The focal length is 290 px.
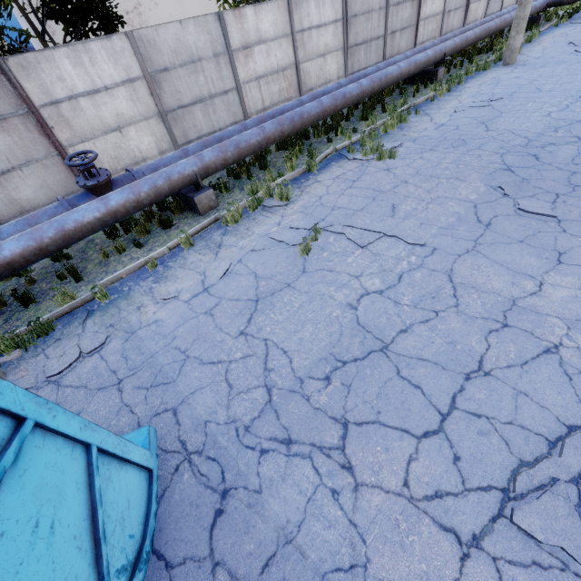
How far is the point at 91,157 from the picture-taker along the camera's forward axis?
6109mm

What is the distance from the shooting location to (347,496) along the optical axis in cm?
274

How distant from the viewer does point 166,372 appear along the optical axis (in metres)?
4.14

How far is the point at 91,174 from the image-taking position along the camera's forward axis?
6.46 m

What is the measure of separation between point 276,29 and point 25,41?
359 inches

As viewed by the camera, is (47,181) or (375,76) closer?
(47,181)

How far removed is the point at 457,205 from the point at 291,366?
4722 millimetres

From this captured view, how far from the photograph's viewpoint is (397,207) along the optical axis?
617 centimetres

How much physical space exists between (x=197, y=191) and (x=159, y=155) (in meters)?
2.85

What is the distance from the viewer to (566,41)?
14.2m

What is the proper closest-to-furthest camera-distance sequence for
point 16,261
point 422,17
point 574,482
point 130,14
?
point 574,482 < point 16,261 < point 422,17 < point 130,14

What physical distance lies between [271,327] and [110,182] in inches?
213

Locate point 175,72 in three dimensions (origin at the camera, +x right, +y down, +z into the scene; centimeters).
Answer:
(-333, -634, 843)

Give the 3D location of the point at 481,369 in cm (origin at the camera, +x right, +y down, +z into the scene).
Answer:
(222, 92, 337)

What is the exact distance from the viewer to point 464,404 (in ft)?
10.3

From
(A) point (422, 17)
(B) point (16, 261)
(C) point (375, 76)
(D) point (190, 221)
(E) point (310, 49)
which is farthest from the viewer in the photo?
(A) point (422, 17)

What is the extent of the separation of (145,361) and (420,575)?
398 cm

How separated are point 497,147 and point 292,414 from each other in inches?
325

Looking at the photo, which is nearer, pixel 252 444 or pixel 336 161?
pixel 252 444

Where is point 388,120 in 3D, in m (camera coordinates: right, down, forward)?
(3.45, -5.96, 10.18)

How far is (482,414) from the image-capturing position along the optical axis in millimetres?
3033

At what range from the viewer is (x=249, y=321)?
4559 mm

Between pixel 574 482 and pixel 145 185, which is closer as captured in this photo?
pixel 574 482
